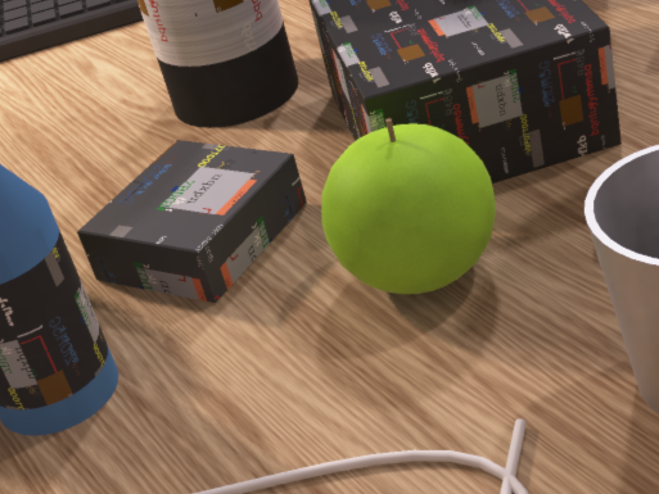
Query: Give an estimate of the distance between the bottle located at (8, 284) and the box located at (194, 220).
Result: about 4.7 inches
Query: which is deeper the surface at (321, 453) or the surface at (215, 113)
Result: the surface at (215, 113)
Query: Looking at this photo, what's the depth of the surface at (436, 71)?
Result: about 23.4 inches
